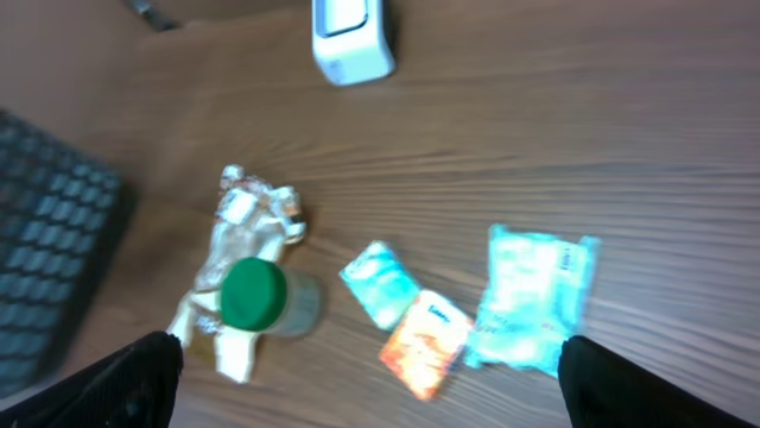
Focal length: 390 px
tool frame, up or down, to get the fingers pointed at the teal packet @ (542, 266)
To aim directly at the teal packet @ (542, 266), the end effector must shift, in its own frame, down.
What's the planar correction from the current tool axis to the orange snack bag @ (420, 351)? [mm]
It's 35 mm to the right and 162 mm down in the gripper's frame.
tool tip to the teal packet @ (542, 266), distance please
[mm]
Something like 244 mm.
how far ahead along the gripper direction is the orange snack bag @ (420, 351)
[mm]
167 mm or so.
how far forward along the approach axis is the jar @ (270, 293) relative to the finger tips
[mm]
203 mm in the pointing direction.
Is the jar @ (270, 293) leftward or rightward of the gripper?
Looks like left.
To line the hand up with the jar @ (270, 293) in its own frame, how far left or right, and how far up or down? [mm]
The sideways and vertical offset from the gripper's axis to the jar @ (270, 293) is 94 mm to the left and 131 mm down.
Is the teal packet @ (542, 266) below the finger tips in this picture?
No.
